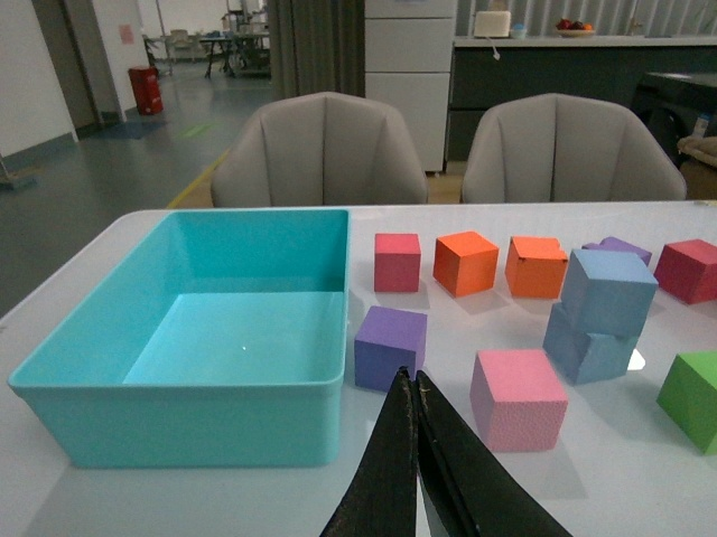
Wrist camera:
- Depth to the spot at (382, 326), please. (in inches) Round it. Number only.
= 17
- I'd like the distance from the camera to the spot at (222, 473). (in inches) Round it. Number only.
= 14
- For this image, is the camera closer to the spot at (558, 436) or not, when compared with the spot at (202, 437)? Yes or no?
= no
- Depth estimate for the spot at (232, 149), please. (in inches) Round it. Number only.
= 40
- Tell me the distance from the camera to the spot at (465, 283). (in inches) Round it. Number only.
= 23
